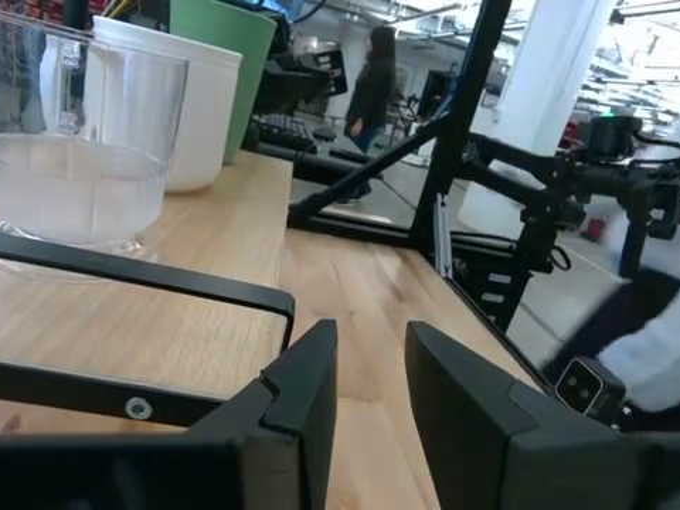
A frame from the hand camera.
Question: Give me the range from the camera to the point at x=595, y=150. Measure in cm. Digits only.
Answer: 78.6

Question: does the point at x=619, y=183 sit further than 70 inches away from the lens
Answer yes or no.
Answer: no

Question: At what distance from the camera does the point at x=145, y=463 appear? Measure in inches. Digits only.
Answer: 1.4

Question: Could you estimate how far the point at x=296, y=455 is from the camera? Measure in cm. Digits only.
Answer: 5.3

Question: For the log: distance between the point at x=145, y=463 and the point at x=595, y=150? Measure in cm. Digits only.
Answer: 89.7

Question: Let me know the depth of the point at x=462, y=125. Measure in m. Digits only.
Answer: 0.771

